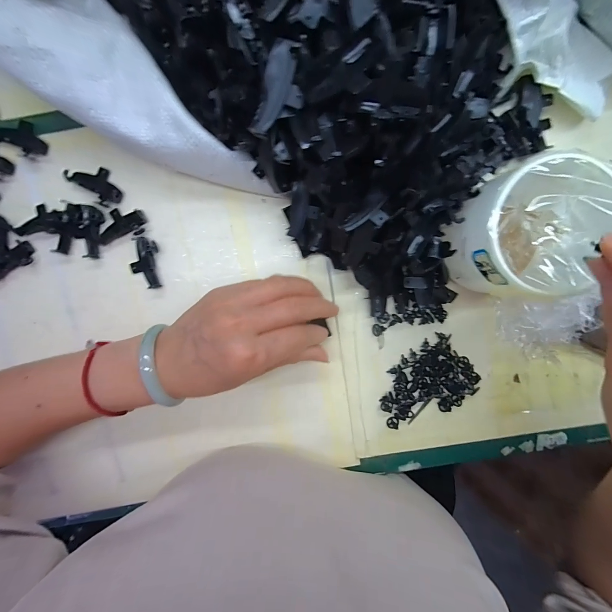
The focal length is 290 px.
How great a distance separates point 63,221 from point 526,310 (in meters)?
0.379

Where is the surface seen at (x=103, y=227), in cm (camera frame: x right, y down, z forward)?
(-16.3, -6.3, 23.7)

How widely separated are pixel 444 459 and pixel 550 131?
28.9cm

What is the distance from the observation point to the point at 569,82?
0.713 feet

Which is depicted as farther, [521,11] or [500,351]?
[500,351]

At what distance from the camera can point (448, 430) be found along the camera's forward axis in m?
0.259

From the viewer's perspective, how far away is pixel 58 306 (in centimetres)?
24.8

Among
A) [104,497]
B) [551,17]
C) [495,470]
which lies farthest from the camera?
[495,470]

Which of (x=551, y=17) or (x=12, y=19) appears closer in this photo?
(x=12, y=19)

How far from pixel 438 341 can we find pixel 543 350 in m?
0.092

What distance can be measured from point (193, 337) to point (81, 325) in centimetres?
13.2

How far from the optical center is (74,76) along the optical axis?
0.181 m

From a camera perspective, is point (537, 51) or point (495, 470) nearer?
point (537, 51)

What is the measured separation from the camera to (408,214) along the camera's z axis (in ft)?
0.637

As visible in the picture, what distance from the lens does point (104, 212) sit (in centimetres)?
23.5

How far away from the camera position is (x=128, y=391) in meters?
0.217

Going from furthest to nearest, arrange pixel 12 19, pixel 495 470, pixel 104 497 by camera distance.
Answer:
pixel 495 470 > pixel 104 497 > pixel 12 19

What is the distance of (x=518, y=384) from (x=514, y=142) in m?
0.200

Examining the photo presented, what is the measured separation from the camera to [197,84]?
0.615 feet

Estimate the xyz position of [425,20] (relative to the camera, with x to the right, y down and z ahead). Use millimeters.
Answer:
(54, -129, 133)

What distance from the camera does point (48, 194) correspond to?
0.232m

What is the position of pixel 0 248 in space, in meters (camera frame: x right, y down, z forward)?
(-0.243, -0.046, 0.234)

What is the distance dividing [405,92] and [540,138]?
16.8 centimetres
